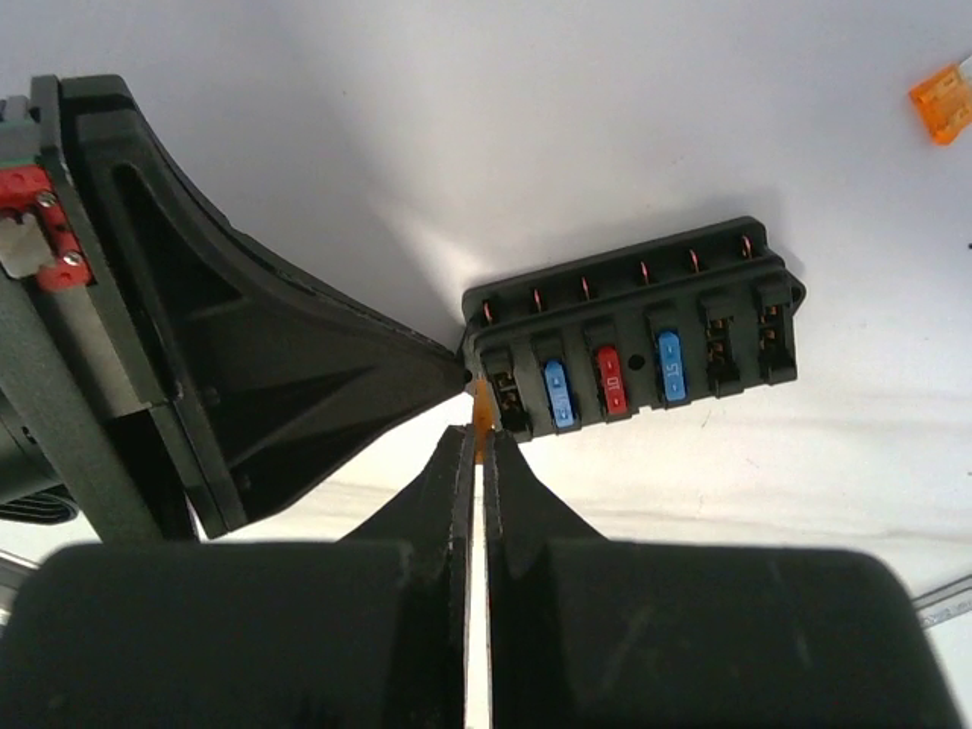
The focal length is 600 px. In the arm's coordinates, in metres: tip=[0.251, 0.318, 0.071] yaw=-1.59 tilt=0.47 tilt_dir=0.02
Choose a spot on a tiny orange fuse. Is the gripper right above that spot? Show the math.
Tiny orange fuse: at (943, 97)
Where the gripper would land: (477, 352)
Gap right in the image ≈ 0.132 m
Gap up in the image ≈ 0.079 m
Image right, in the arm's axes = (cos(yaw), sin(yaw)) = (cos(-1.59), sin(-1.59)) = (-0.019, -1.000)
Image up, in the arm's axes = (-sin(yaw), cos(yaw)) = (1.000, -0.019)
Move = gap right × image right + gap up × image up = 0.132 × (-0.019, -1.000) + 0.079 × (1.000, -0.019) = (0.076, -0.134) m
New position = tip + move = (0.251, 0.318) + (0.076, -0.134) = (0.327, 0.184) m
Length of the move = √(0.076² + (-0.134)²) = 0.154 m
Lined up (within 0.02 m)? 0.154 ≥ 0.02, so no
